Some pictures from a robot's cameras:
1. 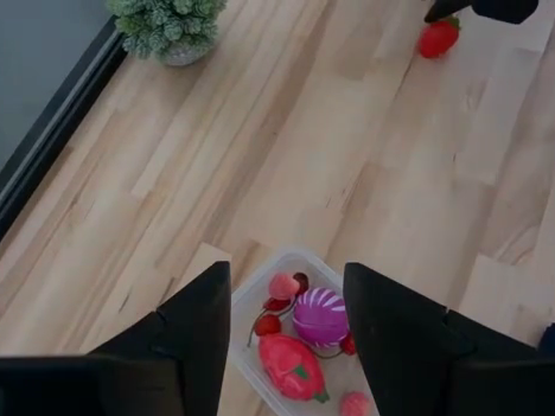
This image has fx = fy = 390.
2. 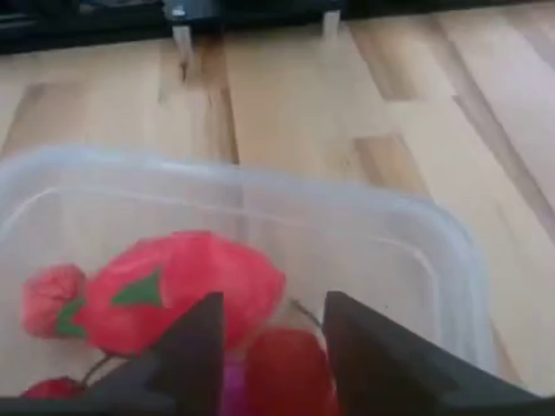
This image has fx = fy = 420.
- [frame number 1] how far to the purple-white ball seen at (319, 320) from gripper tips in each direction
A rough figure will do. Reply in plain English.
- Your fingertips get to the purple-white ball seen at (319, 320) if you move the hand 5 cm to the right, 15 cm down and 20 cm forward.
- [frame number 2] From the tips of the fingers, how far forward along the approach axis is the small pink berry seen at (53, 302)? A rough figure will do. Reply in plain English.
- Ignoring sideways offset, the small pink berry seen at (53, 302) is ahead of the fingertips along the gripper's axis by 4 cm.
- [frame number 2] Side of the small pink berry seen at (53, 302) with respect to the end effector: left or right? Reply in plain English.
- To reach the small pink berry seen at (53, 302), the hand has to go left.
